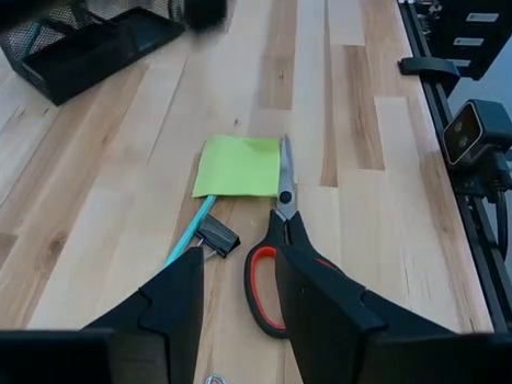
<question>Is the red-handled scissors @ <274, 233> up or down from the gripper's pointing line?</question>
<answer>It's down.</answer>
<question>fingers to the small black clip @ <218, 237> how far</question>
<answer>My estimate: 173 millimetres.</answer>
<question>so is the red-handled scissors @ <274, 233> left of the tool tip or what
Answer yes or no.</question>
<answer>no</answer>
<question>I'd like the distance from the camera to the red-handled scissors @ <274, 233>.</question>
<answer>Looks like 285 millimetres.</answer>
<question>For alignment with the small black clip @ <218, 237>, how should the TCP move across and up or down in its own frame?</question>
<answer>Move 4 millimetres to the left and 68 millimetres down.</answer>
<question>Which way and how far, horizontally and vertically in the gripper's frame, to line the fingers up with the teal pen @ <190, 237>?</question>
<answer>The in-plane displacement from the gripper axis to the teal pen @ <190, 237> amounts to 27 millimetres to the left and 72 millimetres down.</answer>
